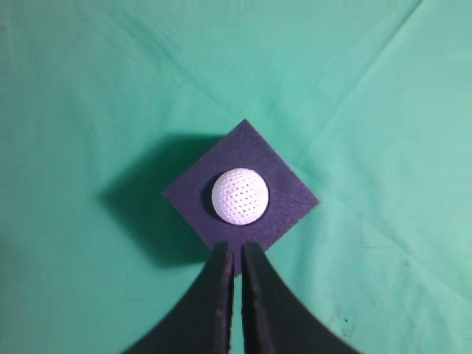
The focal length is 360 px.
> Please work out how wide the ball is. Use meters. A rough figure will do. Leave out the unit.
0.04
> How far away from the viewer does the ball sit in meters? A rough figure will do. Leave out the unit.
0.26
